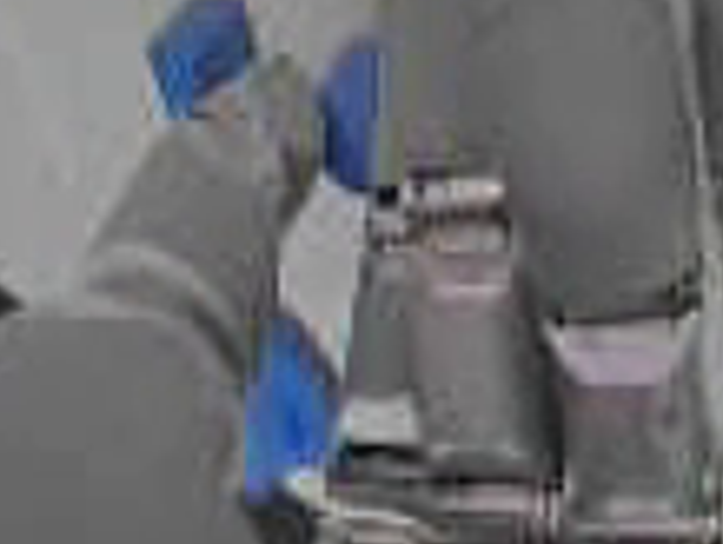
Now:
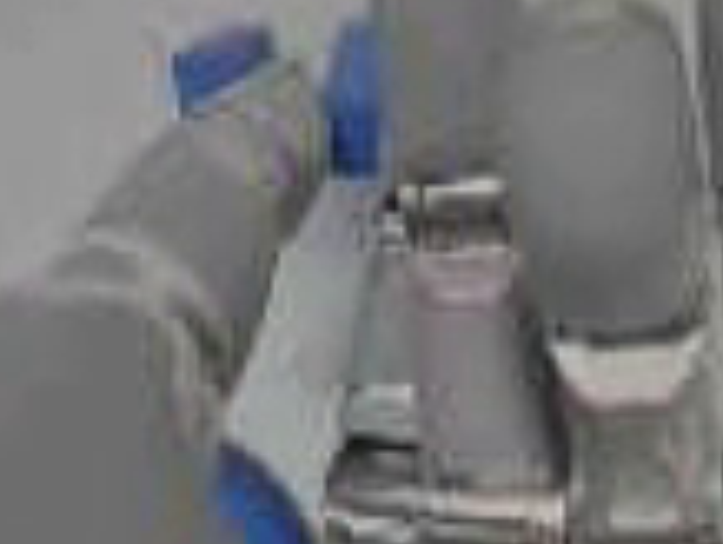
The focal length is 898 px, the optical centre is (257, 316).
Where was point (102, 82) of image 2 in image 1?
out of view
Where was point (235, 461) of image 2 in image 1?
[262, 300]
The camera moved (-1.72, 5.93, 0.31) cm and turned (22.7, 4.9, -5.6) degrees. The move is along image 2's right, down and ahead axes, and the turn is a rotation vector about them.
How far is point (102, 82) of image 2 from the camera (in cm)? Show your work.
In image 1: out of view, so can't triangulate
Depth by eye: about 20.4 cm
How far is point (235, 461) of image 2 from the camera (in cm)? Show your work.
In image 1: (262, 300)
Lens distortion: too large to triangulate
Depth by eye: about 21.7 cm
